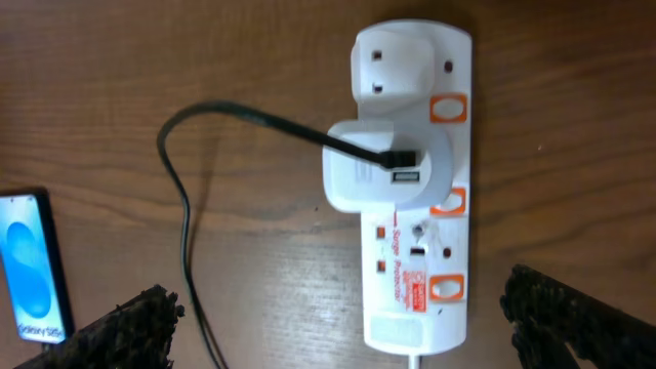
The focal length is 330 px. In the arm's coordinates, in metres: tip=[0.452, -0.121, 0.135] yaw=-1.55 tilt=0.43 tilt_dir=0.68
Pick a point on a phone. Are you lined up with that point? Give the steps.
Phone: at (28, 237)
Where the gripper would land: (376, 221)
Error right in the image ≈ -0.349 m
Error up in the image ≈ -0.045 m
Image right, in the arm's axes = (cos(yaw), sin(yaw)) = (cos(-1.55), sin(-1.55)) = (0.021, -1.000)
Image up, in the arm's axes = (-sin(yaw), cos(yaw)) = (1.000, 0.021)
Move = error right × image right + error up × image up = -0.349 × (0.021, -1.000) + (-0.045) × (1.000, 0.021) = (-0.052, 0.348) m
New position = tip + move = (0.452, -0.121) + (-0.052, 0.348) = (0.400, 0.227) m
Length of the move = √((-0.052)² + 0.348²) = 0.352 m
Lined up (within 0.02 m)? 0.352 ≥ 0.02, so no
